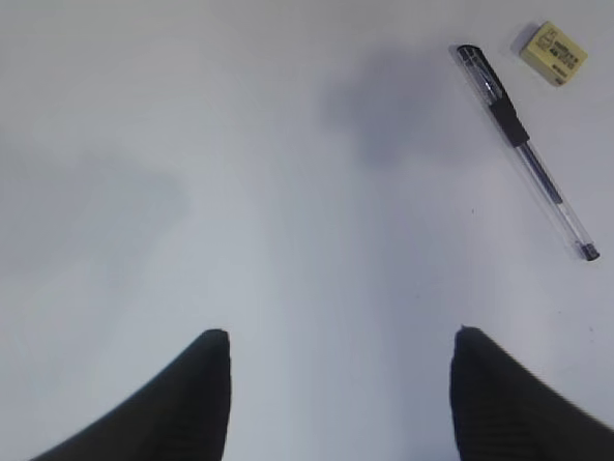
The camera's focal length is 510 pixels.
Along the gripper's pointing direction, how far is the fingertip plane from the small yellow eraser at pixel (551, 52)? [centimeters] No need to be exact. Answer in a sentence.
Along where the gripper points, the separation between its tips and the small yellow eraser at pixel (551, 52) is 22 cm.
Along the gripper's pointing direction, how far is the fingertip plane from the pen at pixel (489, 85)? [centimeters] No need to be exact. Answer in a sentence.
Along where the gripper points, the separation between its tips and the pen at pixel (489, 85) is 21 cm.
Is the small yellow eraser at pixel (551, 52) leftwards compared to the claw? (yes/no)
no
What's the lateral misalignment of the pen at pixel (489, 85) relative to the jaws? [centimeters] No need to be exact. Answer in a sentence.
With respect to the gripper tips, the lateral displacement of the pen at pixel (489, 85) is 9 cm to the right.
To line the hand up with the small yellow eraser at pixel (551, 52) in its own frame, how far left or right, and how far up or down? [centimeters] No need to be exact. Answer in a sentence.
Aligning the claw with the small yellow eraser at pixel (551, 52) in the end effector's frame takes 12 cm to the right and 6 cm up.
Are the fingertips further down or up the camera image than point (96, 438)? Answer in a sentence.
The fingertips are further up in the camera image.
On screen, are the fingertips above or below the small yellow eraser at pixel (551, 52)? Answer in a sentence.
The fingertips appear below the small yellow eraser at pixel (551, 52) in the image.
